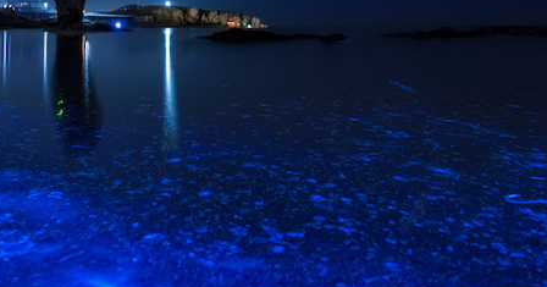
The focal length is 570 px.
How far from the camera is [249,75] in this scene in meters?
11.3

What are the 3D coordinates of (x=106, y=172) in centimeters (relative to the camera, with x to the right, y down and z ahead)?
(-113, 20, 375)

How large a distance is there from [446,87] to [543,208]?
6.65m

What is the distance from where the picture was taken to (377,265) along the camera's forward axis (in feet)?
7.99

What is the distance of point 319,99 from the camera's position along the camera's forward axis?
782 centimetres

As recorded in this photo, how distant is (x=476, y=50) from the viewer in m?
23.9

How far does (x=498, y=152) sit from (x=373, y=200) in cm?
184

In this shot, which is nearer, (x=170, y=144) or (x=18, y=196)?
(x=18, y=196)

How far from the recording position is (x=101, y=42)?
31.5 metres

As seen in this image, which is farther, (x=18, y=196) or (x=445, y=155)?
(x=445, y=155)

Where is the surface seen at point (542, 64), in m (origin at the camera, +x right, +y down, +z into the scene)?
(7.14, -2.16, 15.89)

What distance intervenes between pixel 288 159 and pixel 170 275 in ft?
7.09

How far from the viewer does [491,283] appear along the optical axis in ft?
7.58

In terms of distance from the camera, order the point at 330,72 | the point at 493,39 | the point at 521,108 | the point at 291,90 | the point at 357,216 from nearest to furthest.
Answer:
the point at 357,216, the point at 521,108, the point at 291,90, the point at 330,72, the point at 493,39

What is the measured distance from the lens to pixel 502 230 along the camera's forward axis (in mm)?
2935

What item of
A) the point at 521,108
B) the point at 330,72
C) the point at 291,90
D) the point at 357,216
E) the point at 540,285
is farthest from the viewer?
the point at 330,72

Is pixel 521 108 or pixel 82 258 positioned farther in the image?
pixel 521 108

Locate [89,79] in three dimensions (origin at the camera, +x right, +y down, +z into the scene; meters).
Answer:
(-3.30, -1.14, 9.82)

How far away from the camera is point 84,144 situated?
4570 millimetres

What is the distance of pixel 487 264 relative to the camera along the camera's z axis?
2508 millimetres

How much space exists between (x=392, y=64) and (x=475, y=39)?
88.9 ft

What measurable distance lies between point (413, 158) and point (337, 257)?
6.96 feet

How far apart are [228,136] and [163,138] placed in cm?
61
